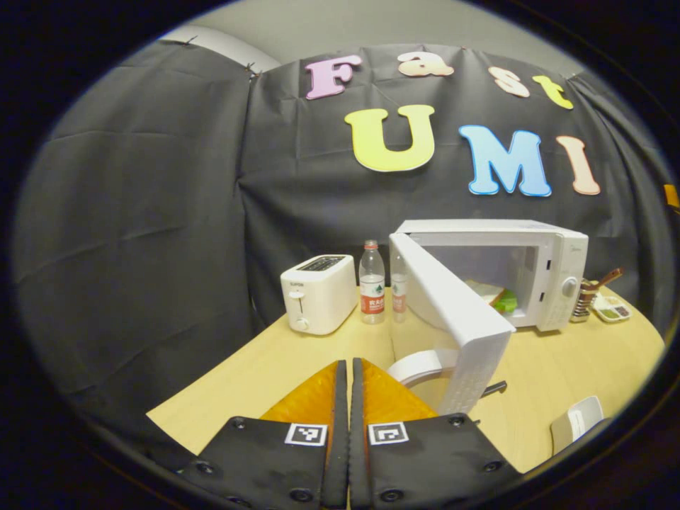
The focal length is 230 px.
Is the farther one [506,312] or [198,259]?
[198,259]

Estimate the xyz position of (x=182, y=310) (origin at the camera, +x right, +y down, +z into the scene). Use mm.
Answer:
(-561, 218, 639)

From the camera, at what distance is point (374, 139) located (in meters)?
0.75

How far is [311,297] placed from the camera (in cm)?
51.3

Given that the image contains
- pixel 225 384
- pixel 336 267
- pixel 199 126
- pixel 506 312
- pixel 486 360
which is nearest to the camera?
pixel 486 360

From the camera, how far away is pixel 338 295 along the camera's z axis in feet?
1.90

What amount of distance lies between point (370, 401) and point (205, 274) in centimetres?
84.2

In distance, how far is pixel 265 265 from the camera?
1010 millimetres

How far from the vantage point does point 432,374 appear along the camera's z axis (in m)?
0.12

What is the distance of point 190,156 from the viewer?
66.0 centimetres

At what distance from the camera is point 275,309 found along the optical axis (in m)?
1.07

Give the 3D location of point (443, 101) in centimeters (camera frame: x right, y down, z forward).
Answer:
(40.4, -70.3, 63.5)

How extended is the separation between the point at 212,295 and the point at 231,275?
5.13 inches

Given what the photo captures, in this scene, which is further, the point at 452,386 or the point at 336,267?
the point at 336,267

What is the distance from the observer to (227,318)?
817 millimetres

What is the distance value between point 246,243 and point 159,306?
52.8cm

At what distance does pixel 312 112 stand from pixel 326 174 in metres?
0.36

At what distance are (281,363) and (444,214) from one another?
0.73 metres

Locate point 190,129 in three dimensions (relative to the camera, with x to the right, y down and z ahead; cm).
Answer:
(-60.8, -57.4, 62.3)

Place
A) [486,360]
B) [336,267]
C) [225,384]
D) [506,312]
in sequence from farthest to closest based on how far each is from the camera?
[336,267] → [506,312] → [225,384] → [486,360]

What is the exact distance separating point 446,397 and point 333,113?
3.393 feet

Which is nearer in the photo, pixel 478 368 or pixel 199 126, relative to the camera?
pixel 478 368

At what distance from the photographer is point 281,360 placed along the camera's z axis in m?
0.44
